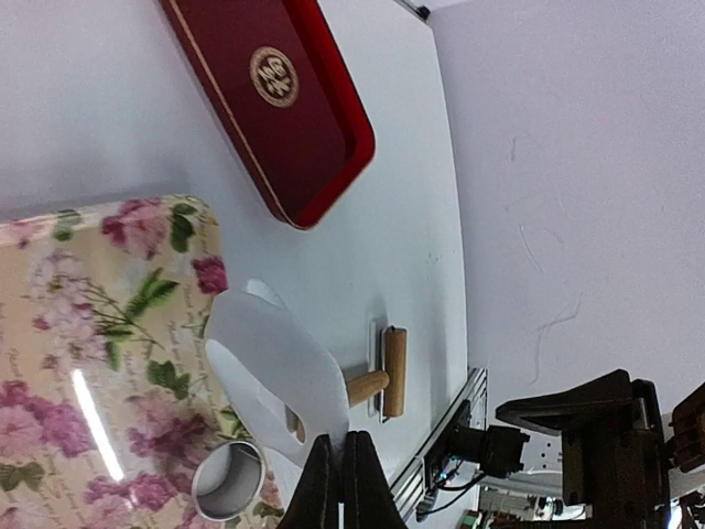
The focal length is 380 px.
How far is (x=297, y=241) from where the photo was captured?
0.320 meters

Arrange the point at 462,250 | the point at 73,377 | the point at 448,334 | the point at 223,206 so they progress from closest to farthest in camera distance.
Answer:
the point at 73,377
the point at 223,206
the point at 448,334
the point at 462,250

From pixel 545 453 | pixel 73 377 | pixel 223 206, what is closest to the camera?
pixel 73 377

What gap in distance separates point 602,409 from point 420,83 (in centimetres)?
52.2

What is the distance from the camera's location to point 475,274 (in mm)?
701

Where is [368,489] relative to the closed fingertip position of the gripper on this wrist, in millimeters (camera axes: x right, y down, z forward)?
(5, -6, -29)

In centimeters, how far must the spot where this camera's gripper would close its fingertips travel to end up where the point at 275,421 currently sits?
7.1

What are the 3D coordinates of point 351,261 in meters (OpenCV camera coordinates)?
(0.010, 0.003, 0.385)

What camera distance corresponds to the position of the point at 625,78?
0.458 meters

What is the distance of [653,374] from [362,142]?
0.677 metres

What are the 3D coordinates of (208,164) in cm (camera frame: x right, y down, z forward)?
(-9.3, -6.5, 24.5)

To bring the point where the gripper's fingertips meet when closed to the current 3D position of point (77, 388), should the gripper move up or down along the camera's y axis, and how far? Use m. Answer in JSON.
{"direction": "down", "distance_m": 0.020}

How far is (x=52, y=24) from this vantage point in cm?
14.3

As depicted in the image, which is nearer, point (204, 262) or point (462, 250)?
point (204, 262)

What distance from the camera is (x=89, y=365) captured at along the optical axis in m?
0.172

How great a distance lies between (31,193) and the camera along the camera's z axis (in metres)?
0.149

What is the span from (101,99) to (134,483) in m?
0.237

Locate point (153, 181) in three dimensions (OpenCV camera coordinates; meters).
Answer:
(-0.118, -0.048, 0.211)

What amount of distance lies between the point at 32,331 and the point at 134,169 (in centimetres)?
11.2

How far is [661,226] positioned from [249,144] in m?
0.648

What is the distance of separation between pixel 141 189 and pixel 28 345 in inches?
4.49

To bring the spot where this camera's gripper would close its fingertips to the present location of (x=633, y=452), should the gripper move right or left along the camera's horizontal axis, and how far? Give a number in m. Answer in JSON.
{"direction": "right", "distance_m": 0.157}

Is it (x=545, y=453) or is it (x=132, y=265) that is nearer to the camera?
(x=132, y=265)

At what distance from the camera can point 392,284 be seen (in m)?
0.455

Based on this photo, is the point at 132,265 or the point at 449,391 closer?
the point at 132,265

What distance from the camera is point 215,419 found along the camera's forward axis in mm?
241

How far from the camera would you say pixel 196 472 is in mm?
197
